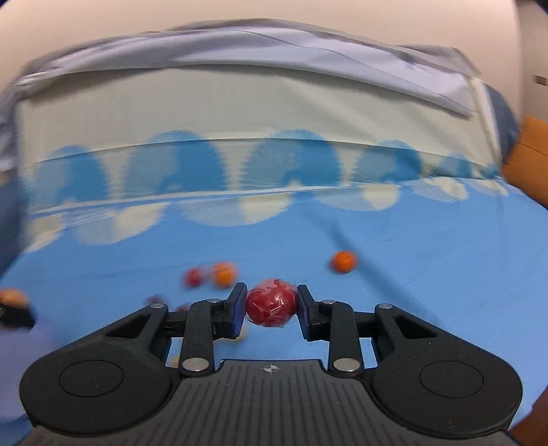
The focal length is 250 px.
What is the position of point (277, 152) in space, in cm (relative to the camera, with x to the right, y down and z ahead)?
(1.0, -18.8, 60.3)

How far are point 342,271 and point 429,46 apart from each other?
93.4 centimetres

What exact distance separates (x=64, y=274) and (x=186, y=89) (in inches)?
18.82

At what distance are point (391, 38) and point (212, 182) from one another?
0.792 meters

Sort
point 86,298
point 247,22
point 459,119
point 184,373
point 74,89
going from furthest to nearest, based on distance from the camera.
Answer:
point 459,119, point 247,22, point 74,89, point 86,298, point 184,373

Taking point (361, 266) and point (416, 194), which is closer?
point (361, 266)

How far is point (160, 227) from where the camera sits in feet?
1.636

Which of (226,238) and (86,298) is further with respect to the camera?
(226,238)

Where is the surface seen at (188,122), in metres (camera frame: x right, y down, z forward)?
(-0.195, -0.248, 0.534)

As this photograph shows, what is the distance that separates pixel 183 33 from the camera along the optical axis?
1.529 ft

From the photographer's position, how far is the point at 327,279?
0.364m

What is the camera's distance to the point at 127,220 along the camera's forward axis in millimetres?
518

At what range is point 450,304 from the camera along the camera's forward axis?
0.292 metres

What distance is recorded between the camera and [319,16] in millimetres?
585

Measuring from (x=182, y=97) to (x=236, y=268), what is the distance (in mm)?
414

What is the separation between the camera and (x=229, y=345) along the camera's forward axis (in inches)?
10.61

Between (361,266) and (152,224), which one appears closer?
(361,266)

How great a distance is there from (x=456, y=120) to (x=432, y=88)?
0.555ft

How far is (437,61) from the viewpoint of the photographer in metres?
0.606

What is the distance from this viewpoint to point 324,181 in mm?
653

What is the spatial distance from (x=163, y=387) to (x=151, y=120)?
0.606m

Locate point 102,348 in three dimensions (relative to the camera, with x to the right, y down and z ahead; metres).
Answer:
(-0.048, 0.033, 0.055)

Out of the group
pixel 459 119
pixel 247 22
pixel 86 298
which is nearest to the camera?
pixel 86 298
